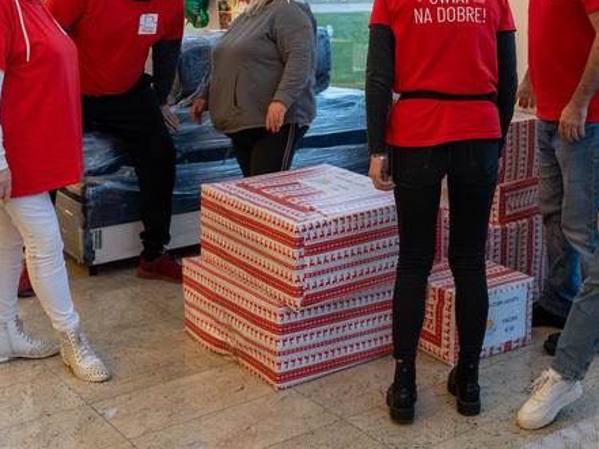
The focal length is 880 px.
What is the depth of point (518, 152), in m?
3.605
